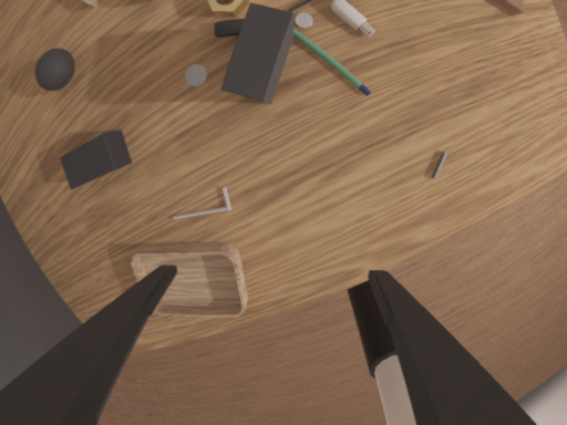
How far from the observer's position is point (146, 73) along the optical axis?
26.1 cm

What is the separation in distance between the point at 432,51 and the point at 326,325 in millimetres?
1521

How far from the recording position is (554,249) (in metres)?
1.314

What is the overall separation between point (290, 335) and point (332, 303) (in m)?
0.345

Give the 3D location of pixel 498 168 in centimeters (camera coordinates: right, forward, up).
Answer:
(29.4, 29.0, 6.0)

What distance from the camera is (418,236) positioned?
328 millimetres

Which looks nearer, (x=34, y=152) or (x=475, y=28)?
(x=475, y=28)

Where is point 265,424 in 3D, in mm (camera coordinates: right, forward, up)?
(-170, 2014, -1975)

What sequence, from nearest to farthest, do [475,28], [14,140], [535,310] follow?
[475,28] → [14,140] → [535,310]

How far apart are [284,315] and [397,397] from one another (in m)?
1.218

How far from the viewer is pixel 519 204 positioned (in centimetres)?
120.2

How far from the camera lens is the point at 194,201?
317mm

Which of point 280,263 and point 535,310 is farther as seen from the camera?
point 535,310

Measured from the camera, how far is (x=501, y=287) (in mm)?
1416

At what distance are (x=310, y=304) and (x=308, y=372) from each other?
64.6 centimetres

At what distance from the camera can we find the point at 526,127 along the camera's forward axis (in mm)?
266

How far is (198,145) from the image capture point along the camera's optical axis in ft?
0.960
